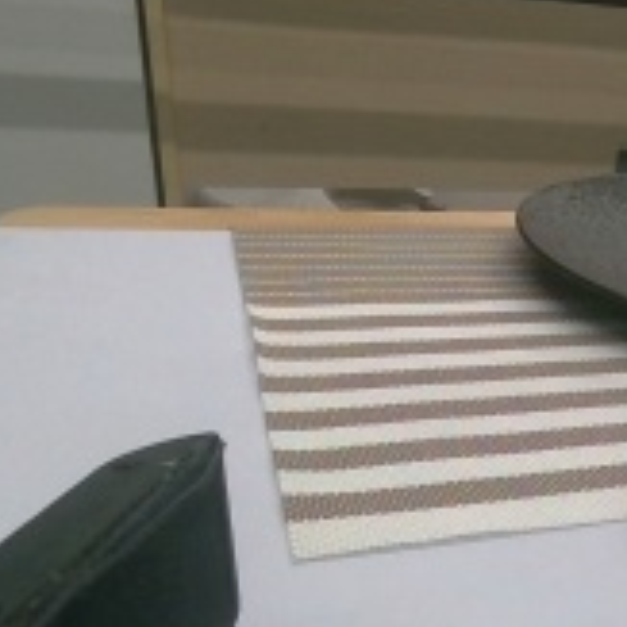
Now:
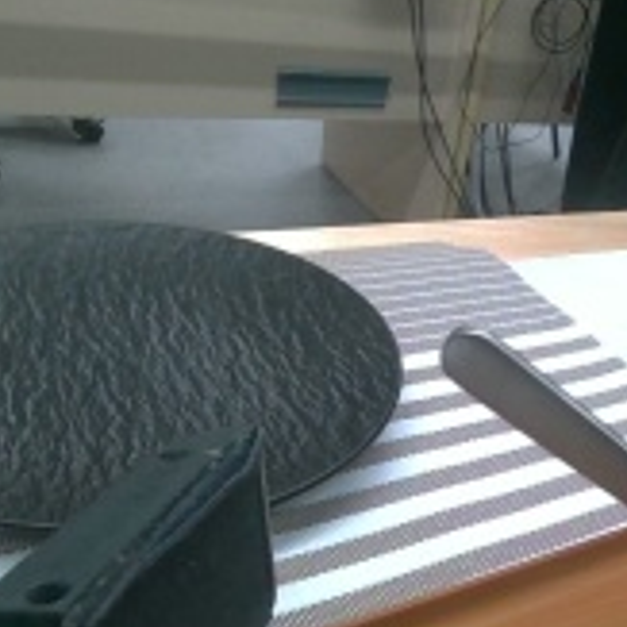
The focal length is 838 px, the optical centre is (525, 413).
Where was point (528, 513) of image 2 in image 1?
out of view
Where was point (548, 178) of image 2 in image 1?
out of view
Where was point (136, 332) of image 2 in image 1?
out of view
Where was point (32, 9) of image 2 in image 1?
[434, 102]
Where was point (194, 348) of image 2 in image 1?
out of view
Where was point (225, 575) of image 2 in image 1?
on the gripper
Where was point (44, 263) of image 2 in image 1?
out of view
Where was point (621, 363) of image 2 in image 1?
out of view
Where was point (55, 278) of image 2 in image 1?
out of view
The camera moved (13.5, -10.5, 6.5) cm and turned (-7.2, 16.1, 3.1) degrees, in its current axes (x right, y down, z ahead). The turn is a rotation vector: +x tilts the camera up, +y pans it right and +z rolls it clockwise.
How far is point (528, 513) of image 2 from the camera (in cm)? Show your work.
Match in image 1: out of view, so can't triangulate
Estimated depth ≈ 33.4 cm
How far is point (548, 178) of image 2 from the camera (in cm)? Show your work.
Match in image 1: out of view, so can't triangulate
Estimated depth ≈ 204.7 cm
